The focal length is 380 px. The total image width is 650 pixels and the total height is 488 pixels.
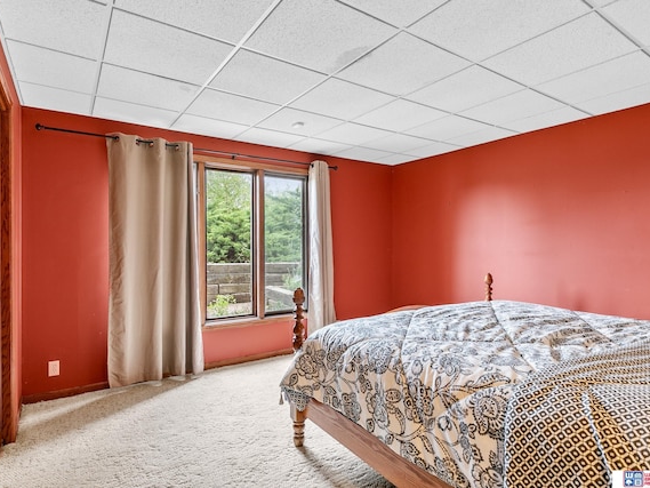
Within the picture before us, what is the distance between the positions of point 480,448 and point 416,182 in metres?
3.92

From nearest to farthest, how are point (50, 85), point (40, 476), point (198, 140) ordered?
point (40, 476)
point (50, 85)
point (198, 140)

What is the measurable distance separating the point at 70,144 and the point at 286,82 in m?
2.00

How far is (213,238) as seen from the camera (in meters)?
3.99

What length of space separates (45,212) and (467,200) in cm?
410

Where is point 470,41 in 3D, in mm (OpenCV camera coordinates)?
(775, -1083, 2065)

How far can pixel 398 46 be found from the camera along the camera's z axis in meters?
2.10

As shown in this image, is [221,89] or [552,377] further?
[221,89]

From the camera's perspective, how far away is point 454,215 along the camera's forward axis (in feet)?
14.6

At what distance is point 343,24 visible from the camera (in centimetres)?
189

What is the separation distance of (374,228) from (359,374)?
3316 millimetres

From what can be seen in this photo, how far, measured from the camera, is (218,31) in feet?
6.36

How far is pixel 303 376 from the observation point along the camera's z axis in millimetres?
2235

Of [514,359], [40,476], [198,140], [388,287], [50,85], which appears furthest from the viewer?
[388,287]

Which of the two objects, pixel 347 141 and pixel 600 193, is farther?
pixel 347 141

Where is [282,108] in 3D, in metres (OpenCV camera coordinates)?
(-0.34, -1.08, 3.02)

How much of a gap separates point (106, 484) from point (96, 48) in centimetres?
236

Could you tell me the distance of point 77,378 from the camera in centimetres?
319

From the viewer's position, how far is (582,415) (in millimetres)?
1178

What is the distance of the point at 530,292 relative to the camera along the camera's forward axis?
12.3 ft

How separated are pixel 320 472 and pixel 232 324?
212 centimetres

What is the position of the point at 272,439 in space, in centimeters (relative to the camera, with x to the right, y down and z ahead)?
(-34, 127, 246)
